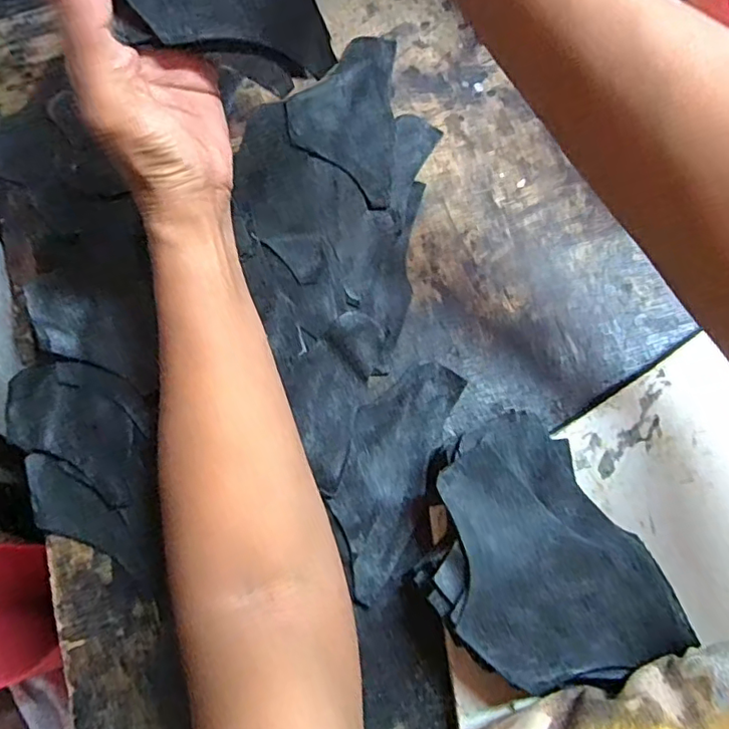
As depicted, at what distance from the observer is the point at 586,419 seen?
1.153 ft

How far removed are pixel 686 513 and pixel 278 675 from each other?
24.7cm

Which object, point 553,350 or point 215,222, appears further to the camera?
point 553,350

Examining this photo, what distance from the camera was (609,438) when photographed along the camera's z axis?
34.7 cm

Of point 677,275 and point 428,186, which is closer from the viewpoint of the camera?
point 677,275

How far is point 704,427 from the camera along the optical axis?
345 millimetres

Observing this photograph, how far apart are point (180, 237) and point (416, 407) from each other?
17.7 cm

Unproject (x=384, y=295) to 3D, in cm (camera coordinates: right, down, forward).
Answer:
(1.4, -4.8, 39.5)

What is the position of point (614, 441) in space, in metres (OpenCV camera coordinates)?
(0.152, 0.047, 0.346)

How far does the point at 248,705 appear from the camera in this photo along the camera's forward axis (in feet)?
0.780

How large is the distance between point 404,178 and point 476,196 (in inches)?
2.15

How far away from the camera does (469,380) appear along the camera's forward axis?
38.2 cm

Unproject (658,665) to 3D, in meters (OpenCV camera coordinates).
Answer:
(0.141, 0.144, 0.273)

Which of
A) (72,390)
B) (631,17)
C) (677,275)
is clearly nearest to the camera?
(631,17)

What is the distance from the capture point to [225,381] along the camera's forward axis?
0.301 meters

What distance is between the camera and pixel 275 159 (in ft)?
1.380

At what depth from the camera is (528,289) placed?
1.306 feet

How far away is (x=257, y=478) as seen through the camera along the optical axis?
0.295 m

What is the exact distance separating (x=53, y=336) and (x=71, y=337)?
0.011 m

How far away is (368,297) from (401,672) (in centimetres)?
23.5

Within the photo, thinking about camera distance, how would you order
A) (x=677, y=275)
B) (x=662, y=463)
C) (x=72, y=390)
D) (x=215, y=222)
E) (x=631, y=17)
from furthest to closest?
(x=72, y=390) > (x=662, y=463) > (x=215, y=222) > (x=677, y=275) > (x=631, y=17)

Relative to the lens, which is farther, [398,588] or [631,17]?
[398,588]

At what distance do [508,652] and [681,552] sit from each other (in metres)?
0.127
